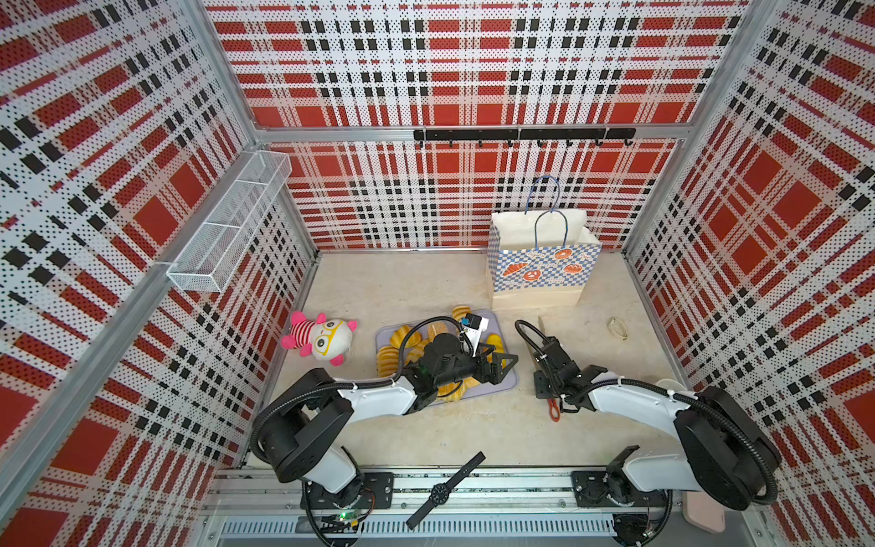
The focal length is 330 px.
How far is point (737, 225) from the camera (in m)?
0.791
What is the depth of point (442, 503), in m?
0.730
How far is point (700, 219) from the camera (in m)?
0.915
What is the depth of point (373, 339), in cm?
99.6
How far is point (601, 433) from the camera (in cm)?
83.4
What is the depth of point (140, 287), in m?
0.585
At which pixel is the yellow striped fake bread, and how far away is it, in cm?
(495, 339), 95.1 cm
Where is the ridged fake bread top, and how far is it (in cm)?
(460, 312), 100.8 cm
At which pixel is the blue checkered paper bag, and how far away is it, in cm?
(541, 254), 88.8 cm
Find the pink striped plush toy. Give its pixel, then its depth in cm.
(323, 338), 91.8 cm
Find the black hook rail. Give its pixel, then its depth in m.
(479, 135), 0.899 m
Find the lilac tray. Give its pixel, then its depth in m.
(440, 346), 0.658 m
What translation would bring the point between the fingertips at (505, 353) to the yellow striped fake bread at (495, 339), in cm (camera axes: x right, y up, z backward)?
-0.8, 1.0, -14.4
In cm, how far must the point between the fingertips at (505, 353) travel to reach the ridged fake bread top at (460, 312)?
24.2
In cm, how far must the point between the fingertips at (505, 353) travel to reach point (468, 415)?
19.7
